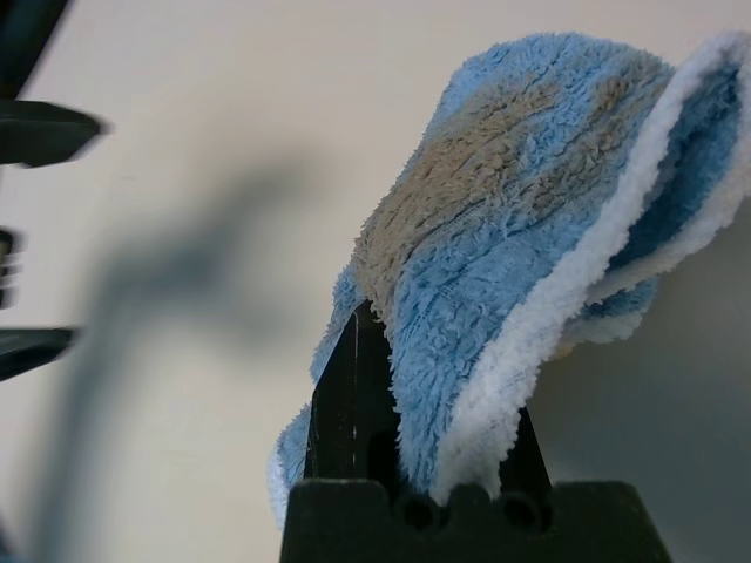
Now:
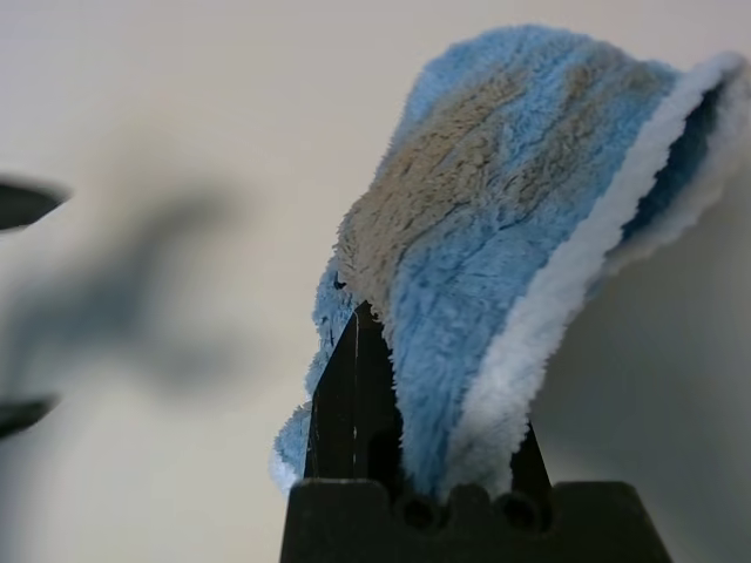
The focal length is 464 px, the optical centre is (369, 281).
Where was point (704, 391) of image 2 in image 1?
out of view
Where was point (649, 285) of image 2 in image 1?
[734, 241]
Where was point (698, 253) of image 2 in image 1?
out of view
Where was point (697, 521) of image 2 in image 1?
out of view
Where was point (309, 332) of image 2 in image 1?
hidden
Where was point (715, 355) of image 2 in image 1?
out of view
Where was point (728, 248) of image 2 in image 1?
out of view
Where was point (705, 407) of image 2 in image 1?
out of view
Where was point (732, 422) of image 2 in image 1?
out of view
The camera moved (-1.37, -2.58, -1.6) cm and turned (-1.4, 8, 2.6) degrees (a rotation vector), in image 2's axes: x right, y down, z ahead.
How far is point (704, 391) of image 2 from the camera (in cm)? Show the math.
Same point in image 1: out of view, so can't triangulate
Depth by eye ≈ 18.0 cm
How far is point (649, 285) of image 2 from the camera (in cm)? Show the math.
Same point in image 1: (734, 241)
Lens distortion: small
Corrected for the turn = (734, 241) rotated by (1.4, -8, -2.6) degrees = (638, 220)
Parallax in y = 220 - 285 = -65 px
Pixels from centre = 220 - 281 = -61 px
Depth = (focal length * move down - pixels from centre * move ahead) / parallax = (464 * (-2.58) - (-61) * (-1.6)) / (-65) = (-1197.12 - 97.6) / (-65) = -1294.72 / (-65) = 19.9 cm
